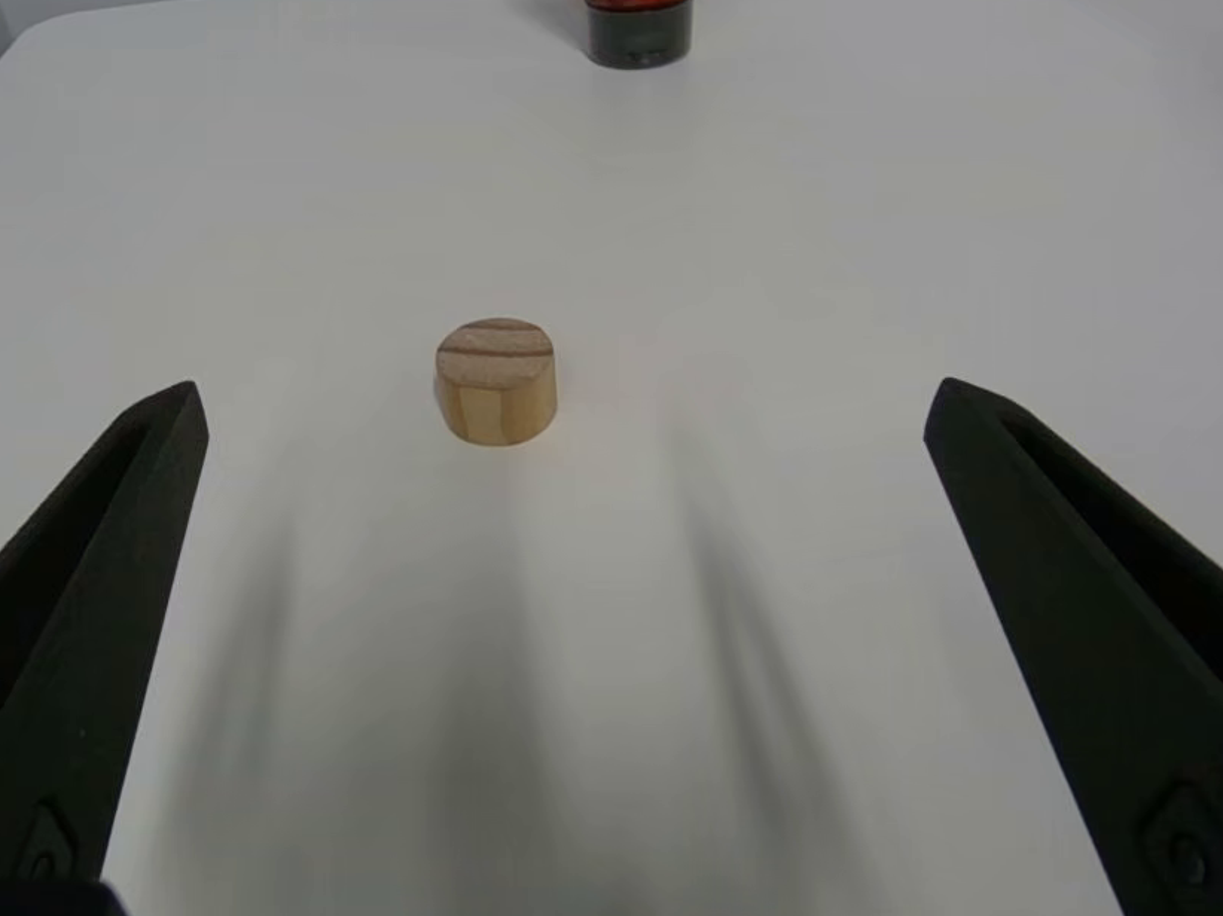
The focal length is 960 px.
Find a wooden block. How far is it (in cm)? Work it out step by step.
Pixel: (496, 362)
Endpoints: (493, 318), (500, 444)
Size in pixels = √((500 − 493)² + (444 − 318)²) = 126 px
Physical size ≈ 3.5 cm
Distance from the camera = focal length × physical size / size in pixels = 960 × 3.5 / 126 = 26.7 cm
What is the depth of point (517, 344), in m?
0.258
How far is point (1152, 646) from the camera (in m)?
0.079
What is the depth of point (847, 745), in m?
0.190
